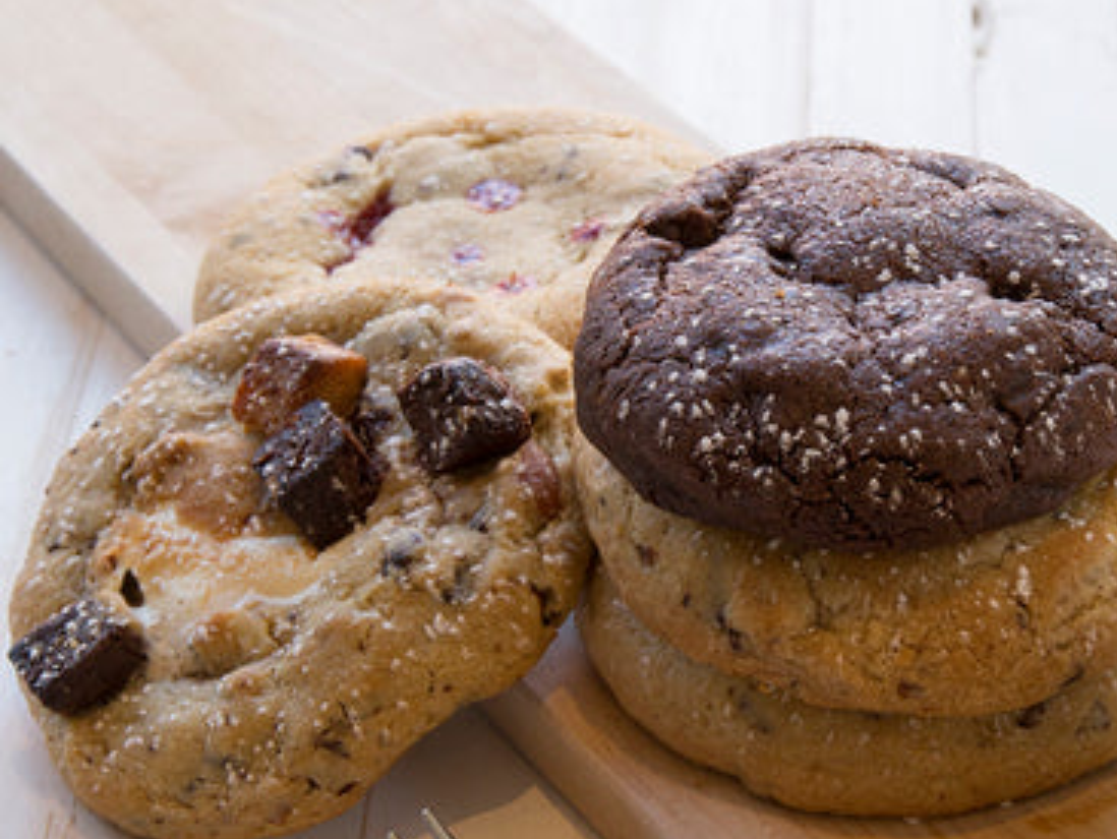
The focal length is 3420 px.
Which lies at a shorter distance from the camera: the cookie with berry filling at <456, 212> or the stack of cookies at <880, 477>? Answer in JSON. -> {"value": "stack of cookies"}
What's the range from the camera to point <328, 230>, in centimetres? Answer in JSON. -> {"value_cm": 61.5}
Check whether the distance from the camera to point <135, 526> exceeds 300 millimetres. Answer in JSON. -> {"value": true}
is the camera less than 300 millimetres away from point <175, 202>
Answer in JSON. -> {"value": false}
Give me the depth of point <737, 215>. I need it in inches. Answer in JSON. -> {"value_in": 20.7}
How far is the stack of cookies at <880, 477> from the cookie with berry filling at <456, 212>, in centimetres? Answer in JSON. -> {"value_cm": 15.9}
